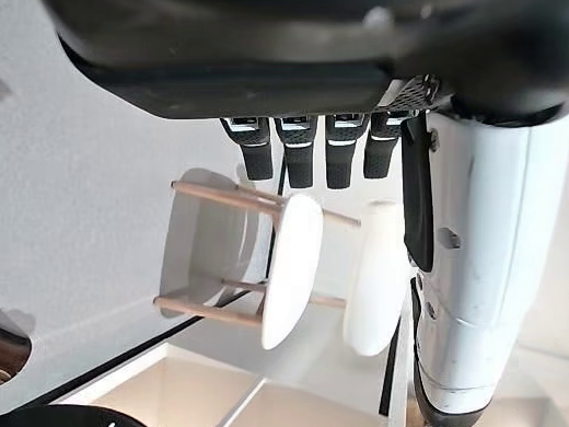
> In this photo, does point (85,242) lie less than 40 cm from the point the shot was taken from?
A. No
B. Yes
A
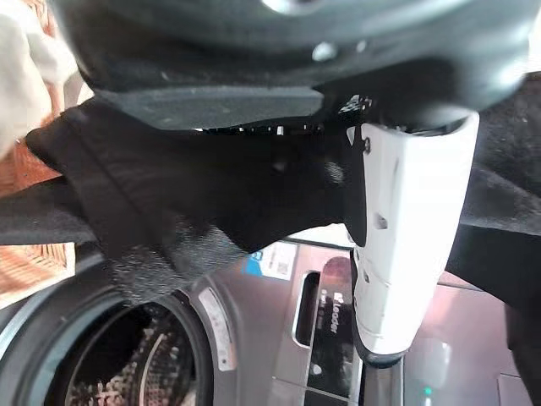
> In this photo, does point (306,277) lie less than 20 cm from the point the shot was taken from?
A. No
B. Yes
A
